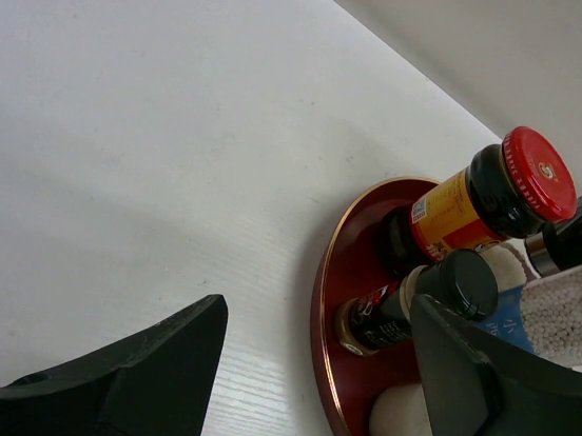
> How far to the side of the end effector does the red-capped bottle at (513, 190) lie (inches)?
Right by 4.5 inches
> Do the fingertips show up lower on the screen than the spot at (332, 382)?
No
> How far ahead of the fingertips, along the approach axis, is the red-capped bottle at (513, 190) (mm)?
102 millimetres
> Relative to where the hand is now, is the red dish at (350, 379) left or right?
Right
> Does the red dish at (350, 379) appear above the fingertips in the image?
No
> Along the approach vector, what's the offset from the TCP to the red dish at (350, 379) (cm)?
3.1 centimetres
